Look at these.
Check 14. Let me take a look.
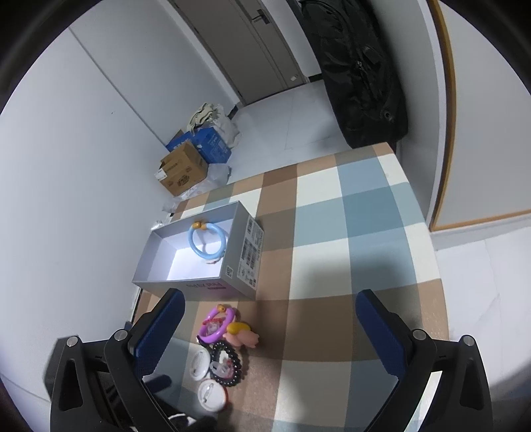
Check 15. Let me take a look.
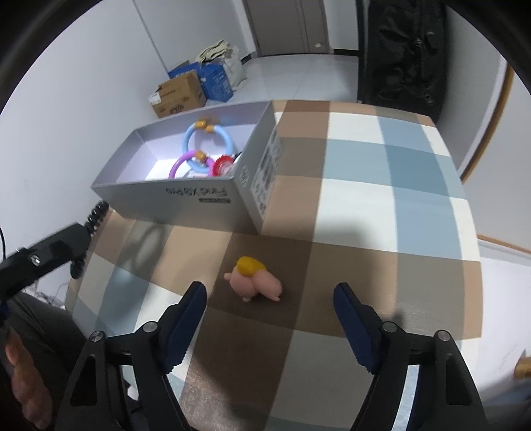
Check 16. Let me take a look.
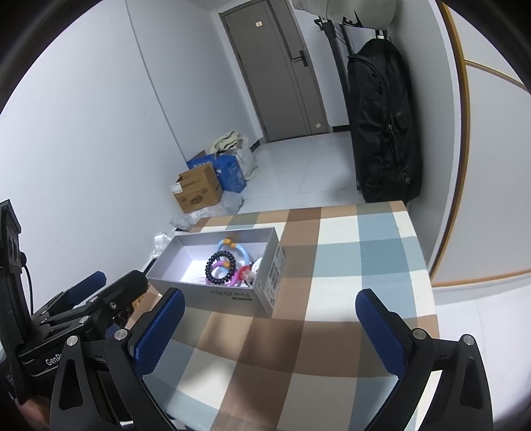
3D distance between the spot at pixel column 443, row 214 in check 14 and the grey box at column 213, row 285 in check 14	50.5 cm
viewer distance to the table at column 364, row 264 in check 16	23.9 cm
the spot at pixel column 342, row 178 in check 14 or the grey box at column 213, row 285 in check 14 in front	the grey box at column 213, row 285 in check 14
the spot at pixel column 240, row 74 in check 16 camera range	189.4 cm
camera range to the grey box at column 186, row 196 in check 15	12.6 cm
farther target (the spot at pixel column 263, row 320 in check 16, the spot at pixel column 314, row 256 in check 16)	the spot at pixel column 314, row 256 in check 16
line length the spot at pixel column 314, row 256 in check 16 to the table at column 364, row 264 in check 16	7.2 cm
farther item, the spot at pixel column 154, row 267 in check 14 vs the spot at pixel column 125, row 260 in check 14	the spot at pixel column 125, row 260 in check 14
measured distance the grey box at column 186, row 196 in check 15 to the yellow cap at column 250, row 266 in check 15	6.3 cm
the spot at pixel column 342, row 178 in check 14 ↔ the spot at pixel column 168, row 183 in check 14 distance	111.5 cm
